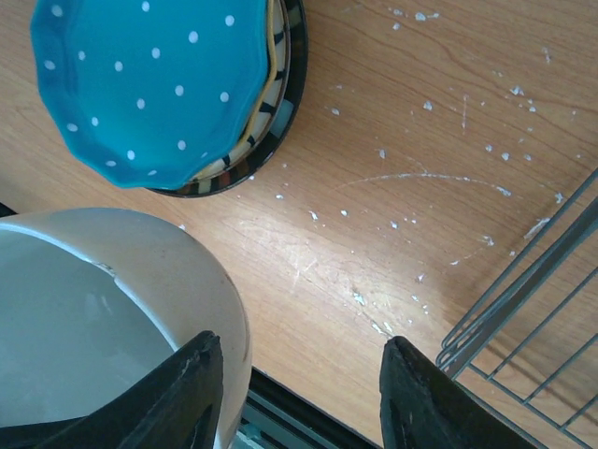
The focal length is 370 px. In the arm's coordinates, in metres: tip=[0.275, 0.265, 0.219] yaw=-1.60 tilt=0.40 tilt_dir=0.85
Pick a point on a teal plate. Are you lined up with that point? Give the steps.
Teal plate: at (150, 84)
Spot straight below the gripper: (387, 204)
Error right in the image ~ -0.168 m
Error up in the image ~ 0.092 m
Image right, in the arm's axes = (cos(yaw), sin(yaw)) = (cos(-1.60), sin(-1.60)) = (-0.029, -1.000)
Image up, in the arm's axes = (-sin(yaw), cos(yaw)) = (1.000, -0.029)
Move = error right * image right + error up * image up = -0.168 * (-0.029, -1.000) + 0.092 * (1.000, -0.029) = (0.097, 0.165) m
Target = tip + move = (0.275, 0.265) + (0.097, 0.165) = (0.372, 0.430) m
Length of the move = sqrt(0.097**2 + 0.165**2) = 0.191 m
Lined up (within 0.02 m)? 0.191 >= 0.02, so no
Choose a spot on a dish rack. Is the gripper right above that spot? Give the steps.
Dish rack: at (519, 359)
Spot straight below the gripper: (387, 204)
Error right in the image ~ 0.108 m
Error up in the image ~ -0.119 m
Image right, in the arm's axes = (cos(yaw), sin(yaw)) = (cos(-1.60), sin(-1.60)) = (-0.029, -1.000)
Image up, in the arm's axes = (-sin(yaw), cos(yaw)) = (1.000, -0.029)
Move = error right * image right + error up * image up = 0.108 * (-0.029, -1.000) + (-0.119) * (1.000, -0.029) = (-0.122, -0.105) m
Target = tip + move = (0.275, 0.265) + (-0.122, -0.105) = (0.153, 0.160) m
Length of the move = sqrt((-0.122)**2 + (-0.105)**2) = 0.161 m
Lined up (within 0.02 m)? 0.161 >= 0.02, so no
